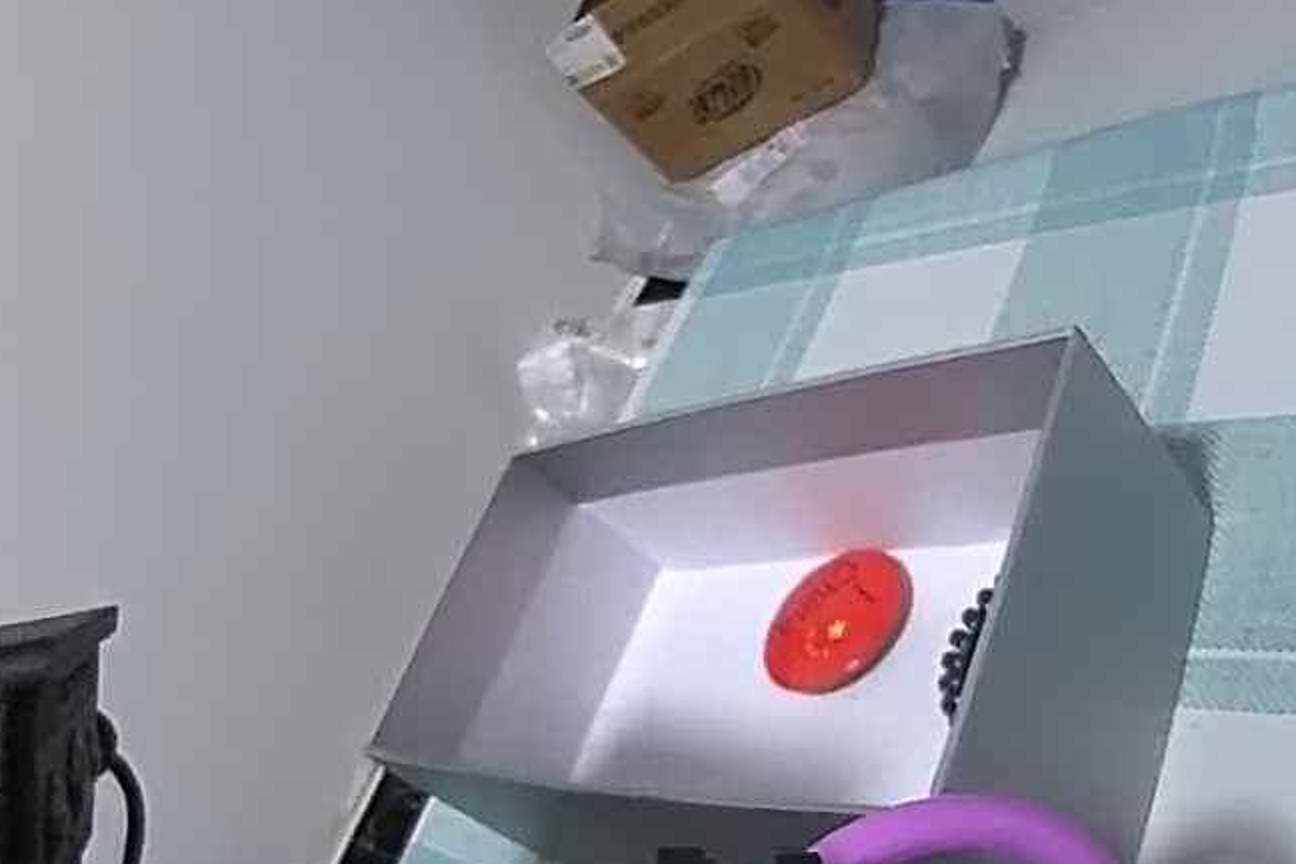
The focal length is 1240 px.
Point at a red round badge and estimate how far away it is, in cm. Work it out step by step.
Position in the image: (845, 611)
Opposite edges: (776, 684), (899, 561)
Apparent span = sqrt((899 - 776)**2 + (684 - 561)**2) = 174 px
Physical span ~ 4.2 cm
Distance = focal length * physical span / apparent span = 1240 * 4.2 / 174 = 29.9 cm
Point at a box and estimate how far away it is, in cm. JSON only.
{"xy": [723, 25], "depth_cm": 111.5}
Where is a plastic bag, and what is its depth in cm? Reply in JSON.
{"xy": [923, 115], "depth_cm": 113.4}
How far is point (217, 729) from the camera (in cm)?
106.6
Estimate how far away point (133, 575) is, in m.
1.012
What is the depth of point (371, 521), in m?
1.166
